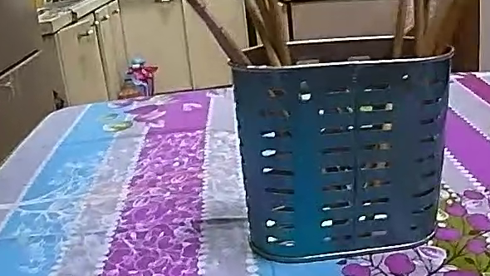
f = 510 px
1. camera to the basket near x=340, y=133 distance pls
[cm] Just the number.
32.3
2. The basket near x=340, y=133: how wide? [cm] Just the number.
14.0
